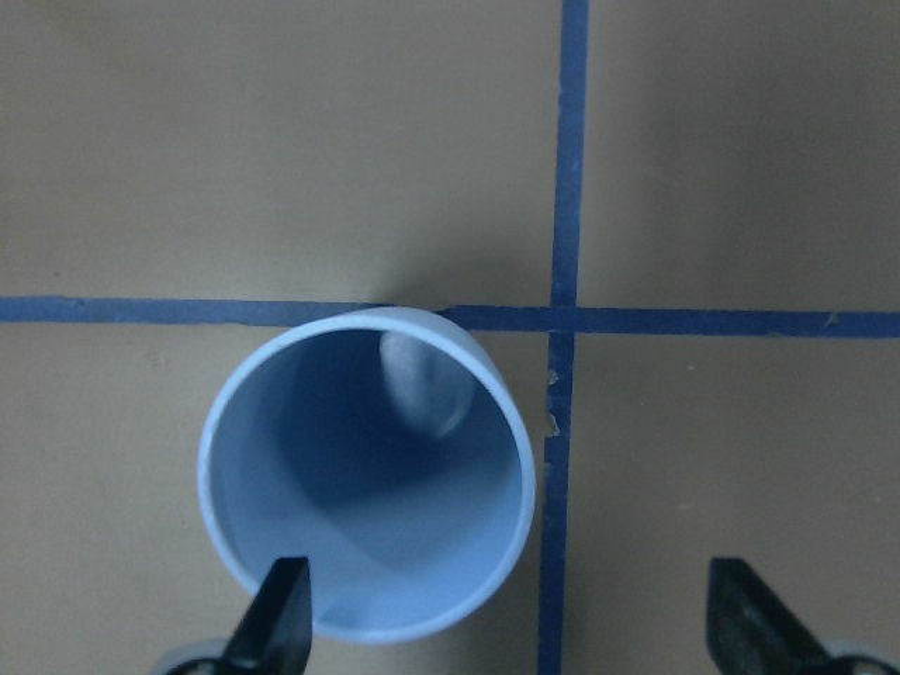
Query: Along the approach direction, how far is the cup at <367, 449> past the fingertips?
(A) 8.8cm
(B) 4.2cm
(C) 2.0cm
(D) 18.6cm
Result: A
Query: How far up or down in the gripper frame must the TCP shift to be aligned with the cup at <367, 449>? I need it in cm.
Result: up by 0.6cm
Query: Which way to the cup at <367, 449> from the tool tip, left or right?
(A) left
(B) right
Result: A
